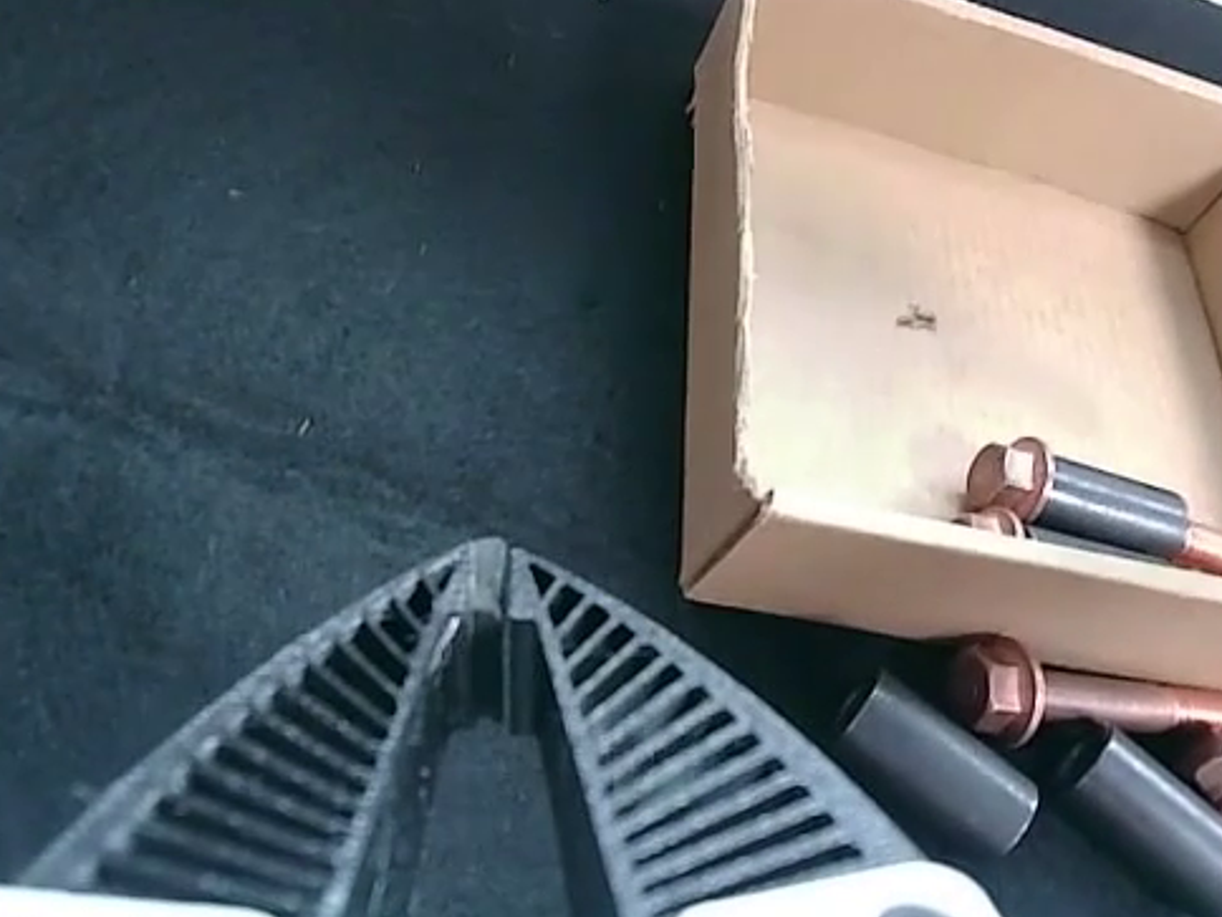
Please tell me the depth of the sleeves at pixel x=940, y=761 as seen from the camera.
~10.4 inches
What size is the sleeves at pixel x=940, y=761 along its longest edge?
~1.9 inches
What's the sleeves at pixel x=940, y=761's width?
~0.9 inches
